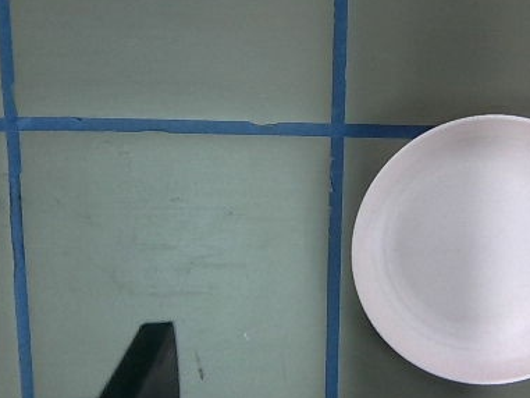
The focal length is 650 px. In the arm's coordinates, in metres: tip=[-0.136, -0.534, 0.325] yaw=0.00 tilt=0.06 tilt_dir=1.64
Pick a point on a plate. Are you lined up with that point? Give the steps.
Plate: at (491, 249)
Where the gripper would land: (352, 167)
Offset right in the image ~ 0.102 m
Offset up in the image ~ -0.063 m
Image right, in the arm's axes = (cos(yaw), sin(yaw)) = (cos(0.00), sin(0.00)) = (1.000, 0.000)
Image up, in the arm's axes = (-sin(yaw), cos(yaw)) = (0.000, 1.000)
Move = offset right * image right + offset up * image up = 0.102 * (1.000, 0.000) + (-0.063) * (0.000, 1.000) = (0.102, -0.063) m
Goal = tip + move = (-0.136, -0.534) + (0.102, -0.063) = (-0.034, -0.597) m
Distance to move = sqrt(0.102**2 + (-0.063)**2) = 0.120 m
Lined up (within 0.02 m)? 0.120 >= 0.02, so no
